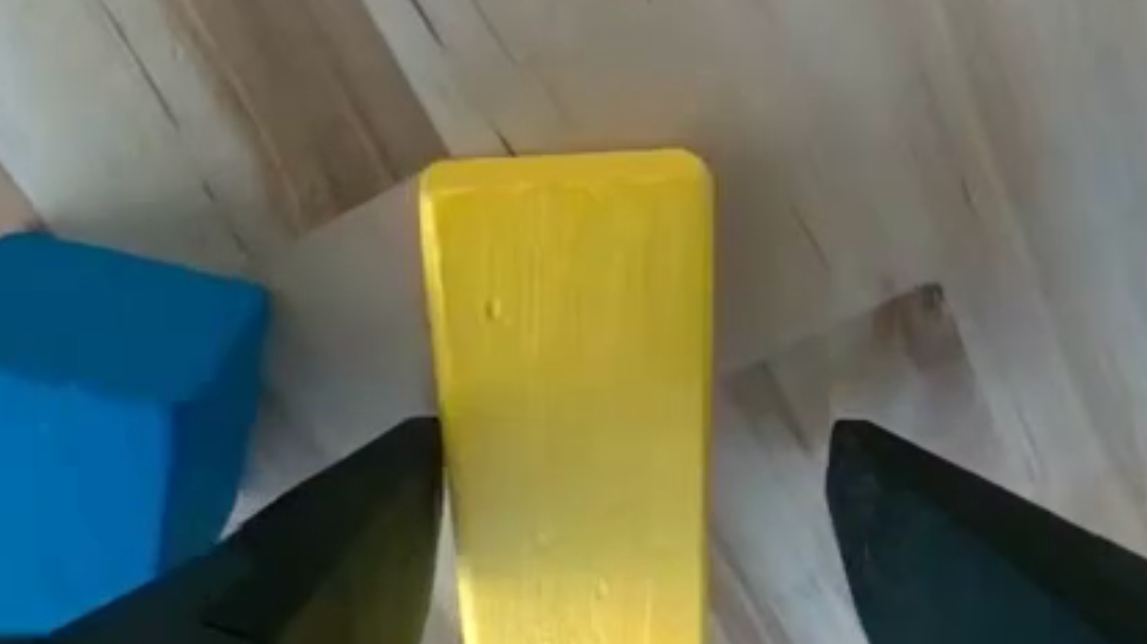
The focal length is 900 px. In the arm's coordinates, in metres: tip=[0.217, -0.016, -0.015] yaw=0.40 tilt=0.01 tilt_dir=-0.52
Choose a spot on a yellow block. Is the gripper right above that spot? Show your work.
Yellow block: at (567, 236)
Going straight down, the gripper lands at: (652, 466)
Offset right in the picture ≈ -0.010 m
Offset up in the picture ≈ 0.031 m
Picture right, in the arm's axes = (cos(yaw), sin(yaw)) = (cos(0.40), sin(0.40)) = (0.921, 0.389)
Picture up, in the arm's axes = (-sin(yaw), cos(yaw)) = (-0.389, 0.921)
Move = offset right × picture right + offset up × picture up = -0.010 × (0.921, 0.389) + 0.031 × (-0.389, 0.921) = (-0.021, 0.025) m
Goal = tip + move = (0.217, -0.016) + (-0.021, 0.025) = (0.196, 0.009) m
Distance to move = √((-0.021)² + 0.025²) = 0.033 m
Lined up (within 0.02 m)? 0.033 ≥ 0.02, so no
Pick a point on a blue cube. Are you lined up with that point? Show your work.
Blue cube: at (45, 374)
Going straight down, the gripper lands at: (652, 466)
Offset right in the picture ≈ -0.057 m
Offset up in the picture ≈ 0.023 m
Picture right, in the arm's axes = (cos(yaw), sin(yaw)) = (cos(0.40), sin(0.40)) = (0.921, 0.389)
Picture up, in the arm's axes = (-sin(yaw), cos(yaw)) = (-0.389, 0.921)
Move = offset right × picture right + offset up × picture up = -0.057 × (0.921, 0.389) + 0.023 × (-0.389, 0.921) = (-0.061, -0.001) m
Goal = tip + move = (0.217, -0.016) + (-0.061, -0.001) = (0.156, -0.017) m
Distance to move = √((-0.061)² + (-0.001)²) = 0.061 m
Lined up (within 0.02 m)? 0.061 ≥ 0.02, so no
